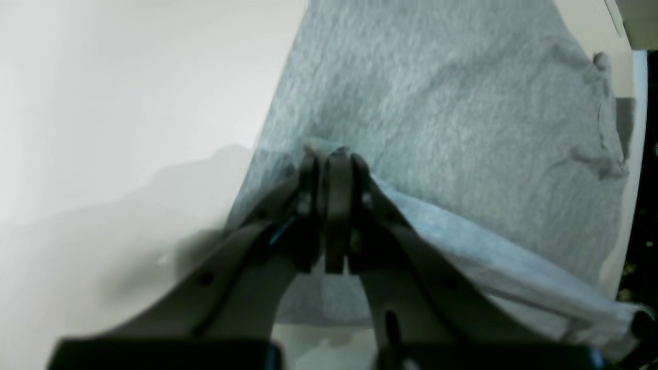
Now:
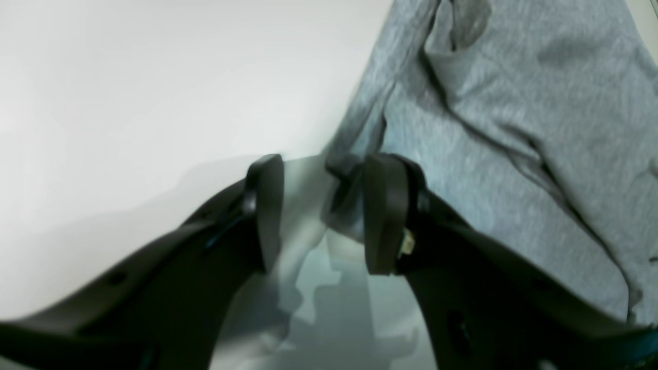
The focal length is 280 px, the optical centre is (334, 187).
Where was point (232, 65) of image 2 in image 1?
[139, 111]
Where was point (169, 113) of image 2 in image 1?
[88, 159]
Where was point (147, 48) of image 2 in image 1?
[60, 108]
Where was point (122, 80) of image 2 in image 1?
[42, 138]
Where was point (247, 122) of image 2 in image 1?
[160, 156]
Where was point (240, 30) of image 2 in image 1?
[142, 81]
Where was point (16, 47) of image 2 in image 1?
out of view
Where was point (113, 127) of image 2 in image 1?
[40, 176]
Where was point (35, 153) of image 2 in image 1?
out of view
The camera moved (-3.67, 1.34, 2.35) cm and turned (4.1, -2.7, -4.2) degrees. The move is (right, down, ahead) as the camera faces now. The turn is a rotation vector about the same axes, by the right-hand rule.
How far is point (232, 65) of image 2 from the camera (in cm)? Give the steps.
Same point in image 1: (139, 111)
Lens distortion: small
Corrected for the turn = (139, 111) rotated by (-4.1, 2.7, 4.2) degrees = (166, 121)
Parallax in x = 166 - 232 = -66 px
Pixels from centre = 166 - 334 = -168 px
Depth = (focal length · move right - pixels from centre · move ahead) / parallax = (280 · (-3.67) - (-168) · 2.35) / (-66) = (-1027.6 - (-394.8)) / (-66) = -632.8 / (-66) = 9.6 cm
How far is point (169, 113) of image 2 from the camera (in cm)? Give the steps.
Same point in image 1: (88, 159)
Lens distortion: small
Corrected for the turn = (88, 159) rotated by (-4.1, 2.7, 4.2) degrees = (114, 163)
Parallax in x = 114 - 169 = -55 px
Pixels from centre = 114 - 334 = -220 px
Depth = (focal length · move right - pixels from centre · move ahead) / parallax = (280 · (-3.67) - (-220) · 2.35) / (-55) = (-1027.6 - (-517)) / (-55) = -510.6 / (-55) = 9.3 cm
